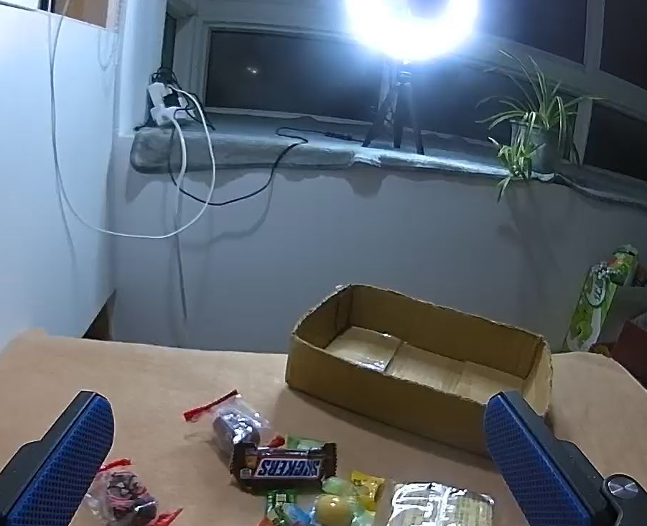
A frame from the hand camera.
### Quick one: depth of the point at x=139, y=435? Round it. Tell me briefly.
About 34 centimetres.

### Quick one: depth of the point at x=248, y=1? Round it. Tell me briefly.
About 131 centimetres.

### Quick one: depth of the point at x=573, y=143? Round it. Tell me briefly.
About 166 centimetres.

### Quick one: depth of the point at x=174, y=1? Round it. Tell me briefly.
About 104 centimetres.

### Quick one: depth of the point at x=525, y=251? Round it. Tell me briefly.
About 94 centimetres.

